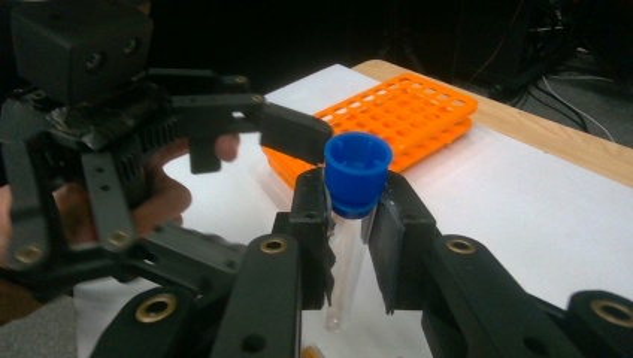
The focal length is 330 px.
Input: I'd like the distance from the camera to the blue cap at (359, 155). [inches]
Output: 3.6
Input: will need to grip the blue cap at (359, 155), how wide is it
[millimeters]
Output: 15
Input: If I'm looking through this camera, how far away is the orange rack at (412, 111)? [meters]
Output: 0.392
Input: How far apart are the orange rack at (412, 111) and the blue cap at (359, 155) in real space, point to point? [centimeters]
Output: 32.7
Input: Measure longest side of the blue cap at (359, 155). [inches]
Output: 0.9
